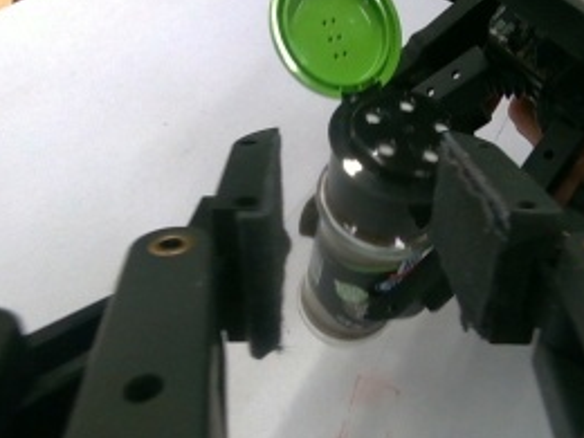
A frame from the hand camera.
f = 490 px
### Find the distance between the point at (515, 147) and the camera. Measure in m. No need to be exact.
0.38 m

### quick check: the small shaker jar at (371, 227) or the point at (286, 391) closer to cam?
the small shaker jar at (371, 227)

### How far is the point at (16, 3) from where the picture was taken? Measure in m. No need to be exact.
0.41 m

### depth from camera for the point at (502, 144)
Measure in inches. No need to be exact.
15 in

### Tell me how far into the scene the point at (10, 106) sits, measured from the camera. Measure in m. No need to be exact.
0.34 m

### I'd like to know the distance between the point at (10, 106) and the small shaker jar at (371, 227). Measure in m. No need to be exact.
0.31 m

